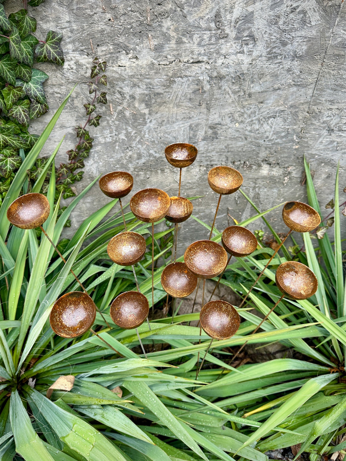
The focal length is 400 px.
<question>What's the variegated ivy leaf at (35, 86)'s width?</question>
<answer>7.4 cm</answer>
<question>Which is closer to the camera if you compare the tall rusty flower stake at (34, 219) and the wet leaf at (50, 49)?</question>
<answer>the tall rusty flower stake</answer>
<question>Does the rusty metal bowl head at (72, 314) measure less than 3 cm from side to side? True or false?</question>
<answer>false</answer>
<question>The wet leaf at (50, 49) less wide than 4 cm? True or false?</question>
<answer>false</answer>
